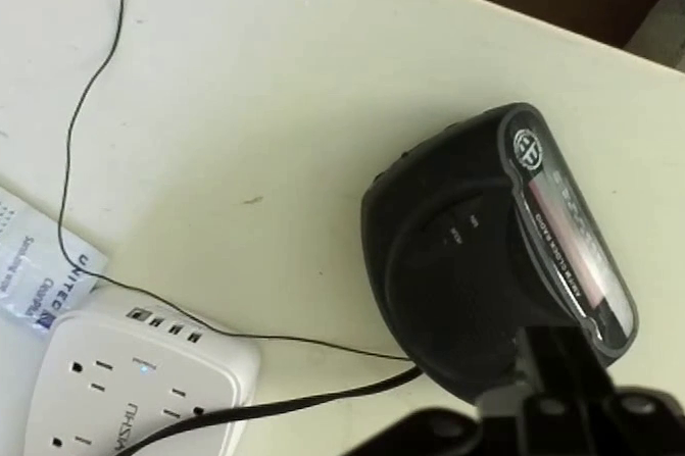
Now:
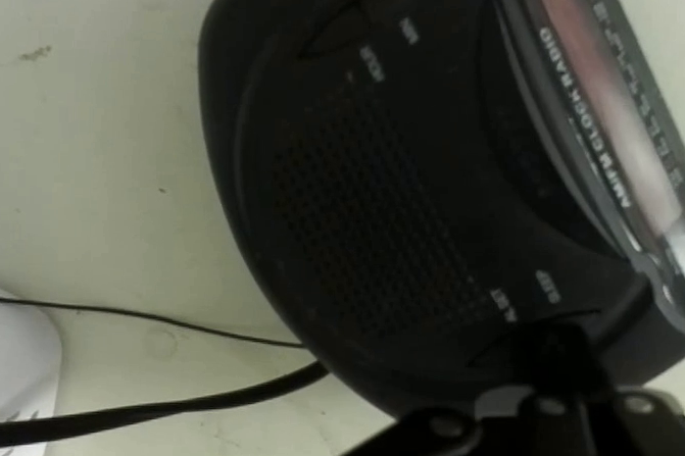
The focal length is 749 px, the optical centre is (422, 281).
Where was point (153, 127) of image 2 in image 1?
[318, 239]
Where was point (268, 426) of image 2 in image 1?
[378, 402]
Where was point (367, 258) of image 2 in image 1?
[451, 323]
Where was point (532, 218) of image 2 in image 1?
[532, 305]
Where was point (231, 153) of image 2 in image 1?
[383, 273]
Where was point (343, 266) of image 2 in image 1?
[439, 327]
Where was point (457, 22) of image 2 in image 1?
[497, 217]
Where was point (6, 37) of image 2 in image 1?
[237, 192]
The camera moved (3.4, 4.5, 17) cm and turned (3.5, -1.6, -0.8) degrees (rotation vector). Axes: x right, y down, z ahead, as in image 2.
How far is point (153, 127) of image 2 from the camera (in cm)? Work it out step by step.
Match in image 1: (318, 239)
Lens distortion: small
Without the rotation = (318, 239) rotated by (-3.5, 1.6, 0.8) degrees = (340, 284)
Parallax in x = 340 - 153 = 187 px
Pixels from centre = 340 - 422 = -82 px
Depth = (focal length · move right - pixels from centre · move ahead) / parallax = (749 · 3.4 - (-82) · 17) / 187 = (2546.6 - (-1394)) / 187 = 3940.6 / 187 = 21.1 cm
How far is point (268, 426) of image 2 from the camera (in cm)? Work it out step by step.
Match in image 1: (378, 402)
Lens distortion: small
Without the rotation = (378, 402) rotated by (-3.5, 1.6, 0.8) degrees = (397, 449)
Parallax in x = 397 - 268 = 129 px
Pixels from centre = 397 - 422 = -25 px
Depth = (focal length · move right - pixels from centre · move ahead) / parallax = (749 · 3.4 - (-25) · 17) / 129 = (2546.6 - (-425)) / 129 = 2971.6 / 129 = 23.0 cm
